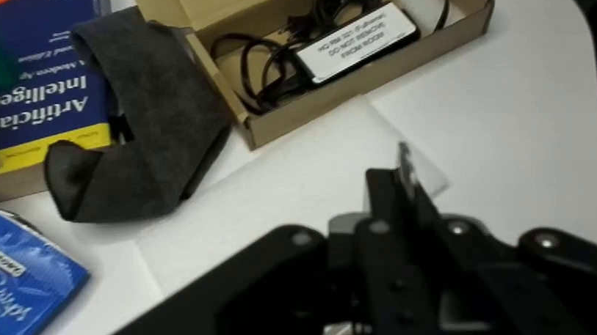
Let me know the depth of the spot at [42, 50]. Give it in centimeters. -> 50.4 cm.
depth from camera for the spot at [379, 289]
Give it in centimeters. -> 9.7 cm.
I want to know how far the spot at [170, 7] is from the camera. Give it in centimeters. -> 49.8 cm.
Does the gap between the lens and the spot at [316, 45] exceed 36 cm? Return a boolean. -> True
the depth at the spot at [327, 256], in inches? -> 4.8 in.
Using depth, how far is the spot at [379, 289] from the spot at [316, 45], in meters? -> 0.414 m.
